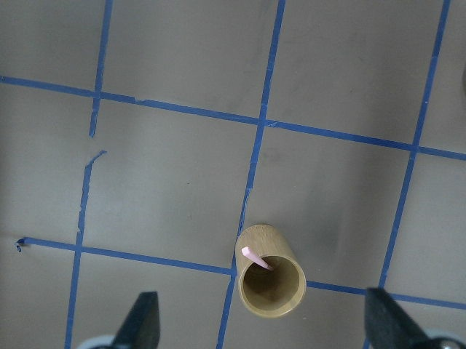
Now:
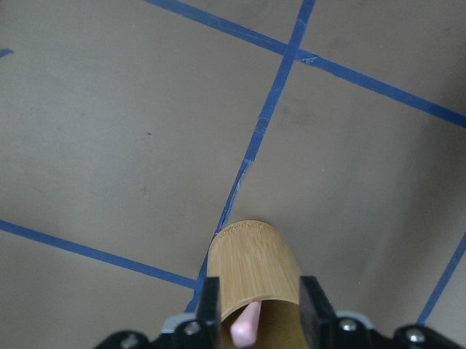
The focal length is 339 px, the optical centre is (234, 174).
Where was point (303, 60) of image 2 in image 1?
[270, 125]
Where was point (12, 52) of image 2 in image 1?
[106, 152]
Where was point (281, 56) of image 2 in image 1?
[256, 125]
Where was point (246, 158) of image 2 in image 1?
[247, 187]
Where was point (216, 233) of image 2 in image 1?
[237, 236]
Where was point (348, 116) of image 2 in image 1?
[303, 152]
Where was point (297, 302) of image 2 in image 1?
[281, 256]
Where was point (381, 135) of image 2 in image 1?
[326, 159]
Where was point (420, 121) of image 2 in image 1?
[348, 146]
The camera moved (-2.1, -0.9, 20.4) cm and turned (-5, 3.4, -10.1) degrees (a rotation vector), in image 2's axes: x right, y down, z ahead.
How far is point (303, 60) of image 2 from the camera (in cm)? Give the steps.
Same point in image 1: (270, 125)
Lens distortion: small
Without the rotation = (270, 125) rotated by (5, -3.4, 10.1) degrees = (261, 100)
Shift in x = 261 − 303 = -42 px
Pixels from centre = 261 − 234 = 27 px
Depth = (focal length × move right − pixels from centre × move ahead) / shift = (339 × (-2.1) − 27 × 20.4) / (-42) = (-711.9 − 550.8) / (-42) = -1262.7 / (-42) = 30.1 cm
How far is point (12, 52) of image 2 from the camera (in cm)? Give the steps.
Same point in image 1: (106, 152)
Lens distortion: small
Without the rotation = (106, 152) rotated by (5, -3.4, 10.1) degrees = (90, 96)
Shift in x = 90 − 12 = 78 px
Pixels from centre = 90 − 234 = -144 px
Depth = (focal length × move right − pixels from centre × move ahead) / shift = (339 × (-2.1) − (-144) × 20.4) / 78 = (-711.9 − (-2937.6)) / 78 = 2225.7 / 78 = 28.5 cm
